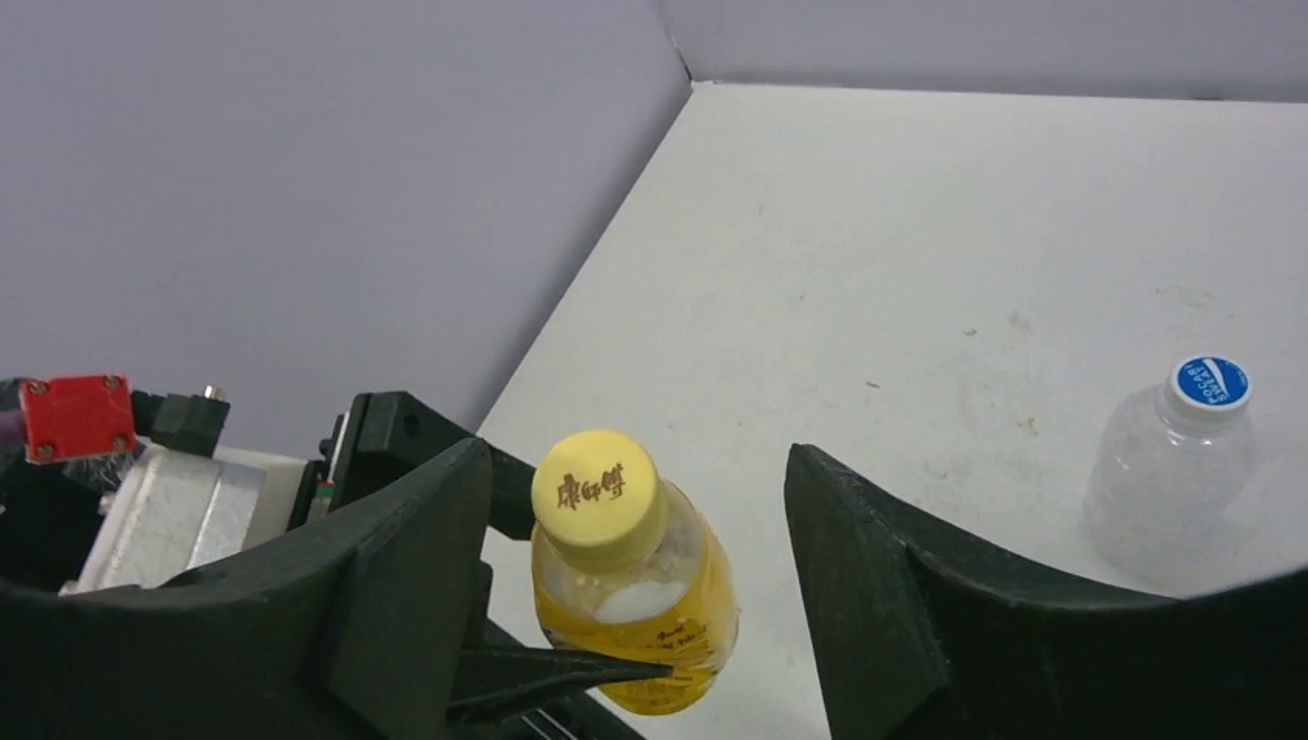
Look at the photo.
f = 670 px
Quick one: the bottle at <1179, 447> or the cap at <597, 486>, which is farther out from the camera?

bottle

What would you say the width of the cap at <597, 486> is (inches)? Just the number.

1.1

